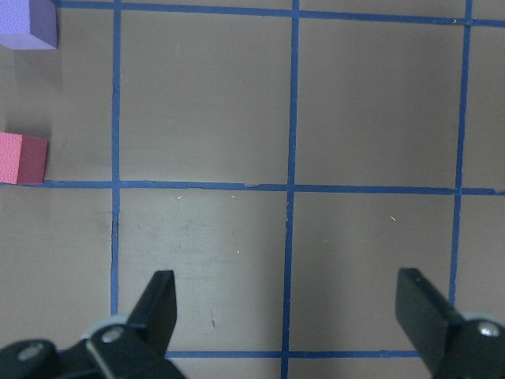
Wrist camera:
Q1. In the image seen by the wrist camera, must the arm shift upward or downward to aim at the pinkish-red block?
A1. Up, as the camera sees it.

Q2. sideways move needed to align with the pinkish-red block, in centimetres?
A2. Approximately 30.3 cm to the left.

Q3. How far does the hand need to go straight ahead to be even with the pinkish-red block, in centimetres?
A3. Looks like 29.1 cm.

